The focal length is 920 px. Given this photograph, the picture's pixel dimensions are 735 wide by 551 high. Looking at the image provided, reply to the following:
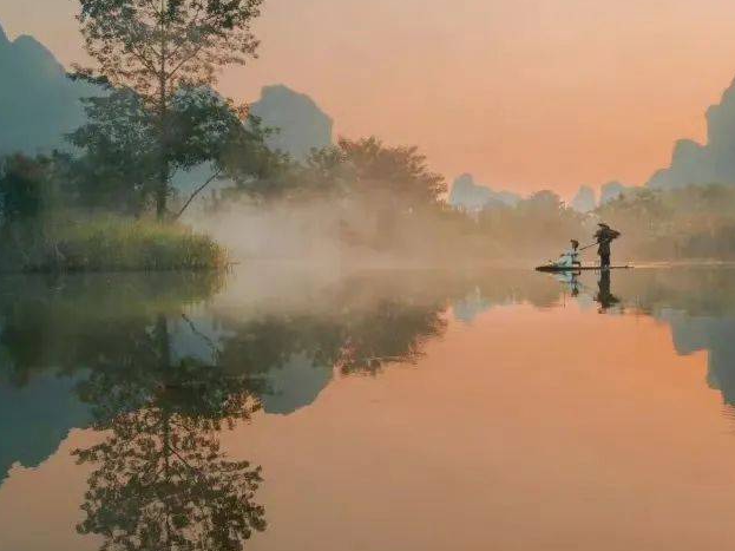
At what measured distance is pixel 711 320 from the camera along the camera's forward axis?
18.6 m

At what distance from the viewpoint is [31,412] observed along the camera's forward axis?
9.18 metres

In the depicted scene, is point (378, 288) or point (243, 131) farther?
point (243, 131)

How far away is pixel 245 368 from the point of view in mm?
12046

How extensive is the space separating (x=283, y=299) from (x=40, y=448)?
1797 centimetres

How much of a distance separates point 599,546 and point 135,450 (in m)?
3.88

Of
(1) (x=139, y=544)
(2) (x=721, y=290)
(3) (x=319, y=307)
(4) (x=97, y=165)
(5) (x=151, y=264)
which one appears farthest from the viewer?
(4) (x=97, y=165)

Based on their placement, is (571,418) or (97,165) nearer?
(571,418)

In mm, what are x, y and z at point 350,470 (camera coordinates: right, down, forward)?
(-124, 1439, 6844)

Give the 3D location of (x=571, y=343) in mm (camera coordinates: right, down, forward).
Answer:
(3222, 1077, 14621)

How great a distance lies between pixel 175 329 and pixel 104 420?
804 centimetres

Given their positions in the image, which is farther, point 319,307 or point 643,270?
point 643,270

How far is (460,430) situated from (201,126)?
4394 cm

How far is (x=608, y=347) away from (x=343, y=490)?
8.66m

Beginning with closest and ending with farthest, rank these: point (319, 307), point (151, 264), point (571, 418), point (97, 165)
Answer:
point (571, 418), point (319, 307), point (151, 264), point (97, 165)

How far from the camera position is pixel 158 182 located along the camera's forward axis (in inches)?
1962

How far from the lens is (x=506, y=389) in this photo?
1031cm

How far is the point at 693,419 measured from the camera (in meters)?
8.68

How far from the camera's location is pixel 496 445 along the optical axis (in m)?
7.63

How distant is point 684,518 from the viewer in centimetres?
565

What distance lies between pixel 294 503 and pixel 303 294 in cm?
2186

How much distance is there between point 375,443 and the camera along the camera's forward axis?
7754 mm

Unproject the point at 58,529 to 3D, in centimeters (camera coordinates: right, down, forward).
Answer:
(-186, 152, 553)
